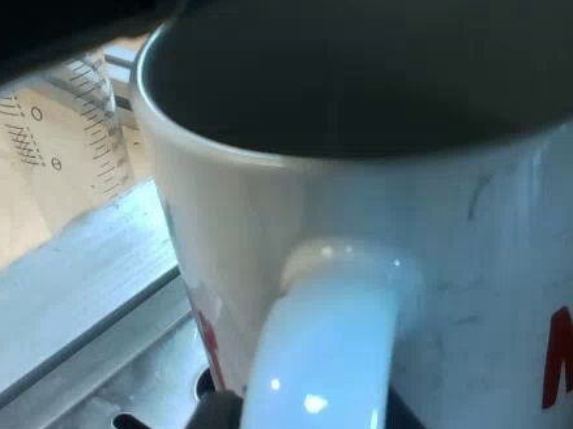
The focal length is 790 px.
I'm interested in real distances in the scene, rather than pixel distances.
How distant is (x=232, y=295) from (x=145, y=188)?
0.583 feet

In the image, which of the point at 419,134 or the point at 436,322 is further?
the point at 419,134

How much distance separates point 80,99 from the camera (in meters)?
0.308

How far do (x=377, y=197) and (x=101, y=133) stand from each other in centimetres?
23.8

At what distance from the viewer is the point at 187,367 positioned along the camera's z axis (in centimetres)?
20.7

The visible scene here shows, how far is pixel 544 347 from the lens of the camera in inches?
4.89

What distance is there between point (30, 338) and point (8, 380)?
0.054ft

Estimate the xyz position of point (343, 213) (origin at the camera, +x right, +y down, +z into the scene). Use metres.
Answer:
(0.007, 0.000, 0.103)

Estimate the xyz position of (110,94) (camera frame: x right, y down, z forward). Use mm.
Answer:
(-70, -48, 322)

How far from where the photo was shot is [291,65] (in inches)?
6.60

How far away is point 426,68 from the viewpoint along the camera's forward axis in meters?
0.167

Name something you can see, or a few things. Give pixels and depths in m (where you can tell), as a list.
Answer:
- measuring glass (59, 118)
- mug (452, 235): 0.105 m

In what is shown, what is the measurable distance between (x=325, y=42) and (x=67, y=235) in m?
0.144

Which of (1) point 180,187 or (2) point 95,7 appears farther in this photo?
(1) point 180,187

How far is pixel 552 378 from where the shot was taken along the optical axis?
0.427ft

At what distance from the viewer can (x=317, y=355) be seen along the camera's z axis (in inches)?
3.48

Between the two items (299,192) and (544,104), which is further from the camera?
(544,104)

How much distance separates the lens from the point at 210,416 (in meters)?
0.096
